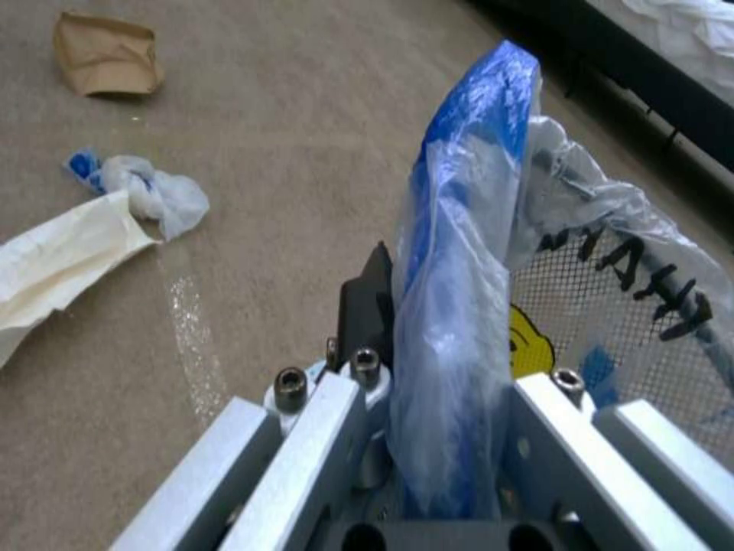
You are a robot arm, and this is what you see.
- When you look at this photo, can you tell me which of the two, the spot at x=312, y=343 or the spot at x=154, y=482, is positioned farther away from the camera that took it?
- The spot at x=312, y=343.
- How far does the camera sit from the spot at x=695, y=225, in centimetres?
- 158.7 centimeters.
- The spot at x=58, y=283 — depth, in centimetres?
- 39.9 centimeters.
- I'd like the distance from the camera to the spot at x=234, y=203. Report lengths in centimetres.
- 61.8 centimeters.
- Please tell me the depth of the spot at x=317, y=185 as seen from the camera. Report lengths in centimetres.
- 73.6 centimeters.
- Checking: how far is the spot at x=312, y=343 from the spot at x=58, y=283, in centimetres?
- 29.4 centimeters.
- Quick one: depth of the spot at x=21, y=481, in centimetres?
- 32.6 centimeters.
